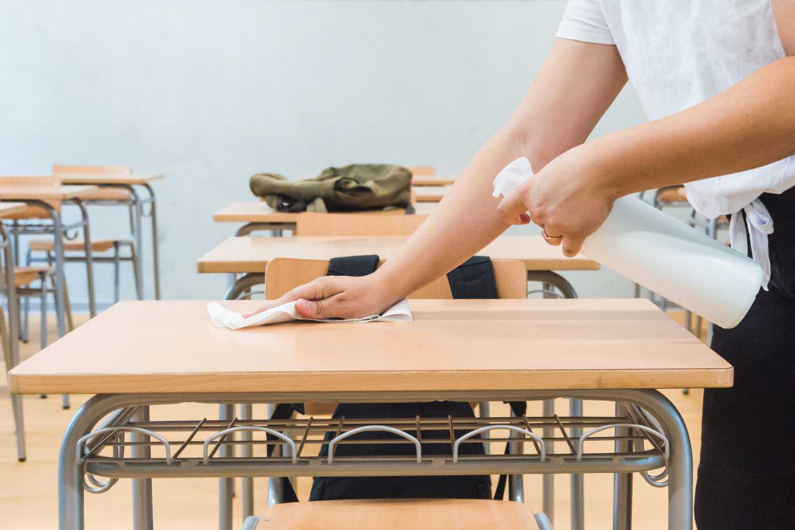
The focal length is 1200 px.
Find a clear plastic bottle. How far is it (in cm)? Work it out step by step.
Position in the image: (665, 255)
Endpoints: (501, 172), (751, 301)
Apparent size = √((751 − 501)² + (301 − 172)²) = 281 px
Real size ≈ 26.2 cm
Distance = focal length × real size ÷ apparent size = 1200 × 26.2 ÷ 281 = 111.9 cm
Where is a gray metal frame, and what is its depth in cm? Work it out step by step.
Position in the image: (344, 466)
Endpoints: (63, 451), (687, 451)
Apparent size = 687 − 63 = 624 px
Real size ≈ 60.1 cm
Distance = focal length × real size ÷ apparent size = 1200 × 60.1 ÷ 624 = 115.6 cm
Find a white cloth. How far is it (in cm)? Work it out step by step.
Position in the image: (292, 314)
Endpoints: (210, 317), (410, 314)
Apparent size = √((410 − 210)² + (317 − 314)²) = 200 px
Real size ≈ 21.8 cm
Distance = focal length × real size ÷ apparent size = 1200 × 21.8 ÷ 200 = 130.8 cm
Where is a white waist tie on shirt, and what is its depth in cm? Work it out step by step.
Position in the image: (753, 233)
Endpoints: (747, 206), (765, 289)
Apparent size = √((765 − 747)² + (289 − 206)²) = 85 px
Real size ≈ 8.4 cm
Distance = focal length × real size ÷ apparent size = 1200 × 8.4 ÷ 85 = 118.6 cm
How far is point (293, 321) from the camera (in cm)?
133.6
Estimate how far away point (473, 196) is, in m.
1.331
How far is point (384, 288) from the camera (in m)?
1.356
